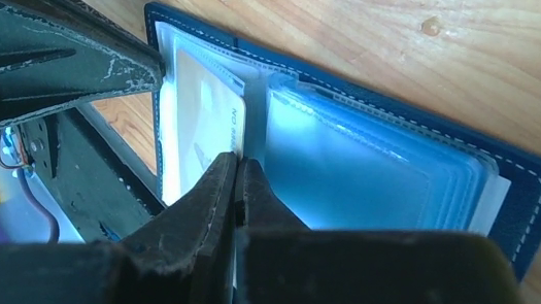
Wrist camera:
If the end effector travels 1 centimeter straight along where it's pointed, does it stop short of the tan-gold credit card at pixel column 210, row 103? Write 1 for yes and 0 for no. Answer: 1
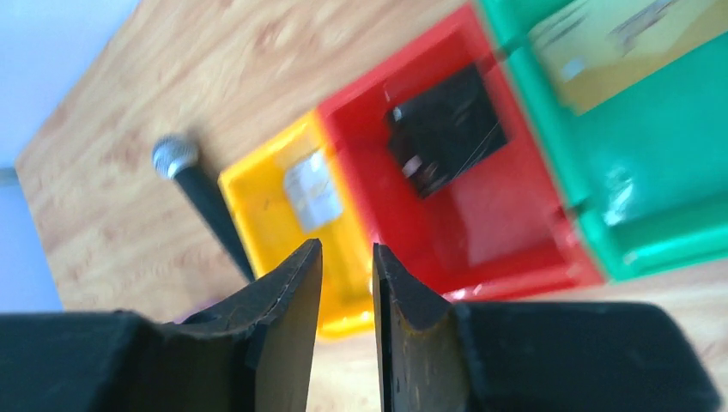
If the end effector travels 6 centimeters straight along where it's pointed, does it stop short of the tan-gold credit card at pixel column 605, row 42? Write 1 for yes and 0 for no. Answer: 1
